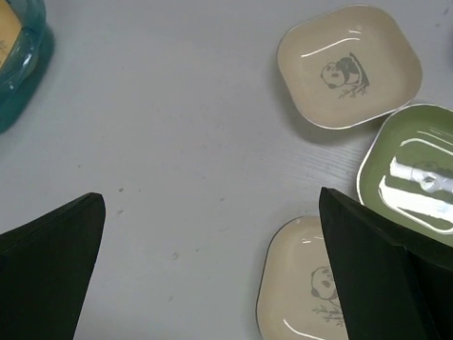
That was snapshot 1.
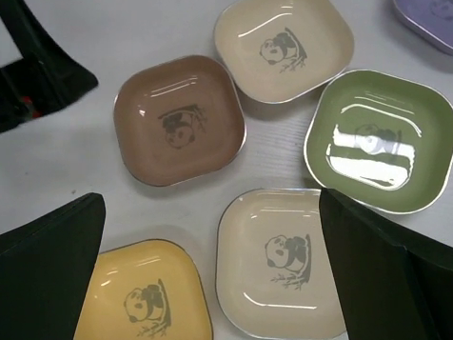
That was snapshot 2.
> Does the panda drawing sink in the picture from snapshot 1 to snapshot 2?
yes
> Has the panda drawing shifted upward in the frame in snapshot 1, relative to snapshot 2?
yes
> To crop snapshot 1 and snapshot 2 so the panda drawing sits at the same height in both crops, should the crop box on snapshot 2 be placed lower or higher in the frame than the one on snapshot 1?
lower
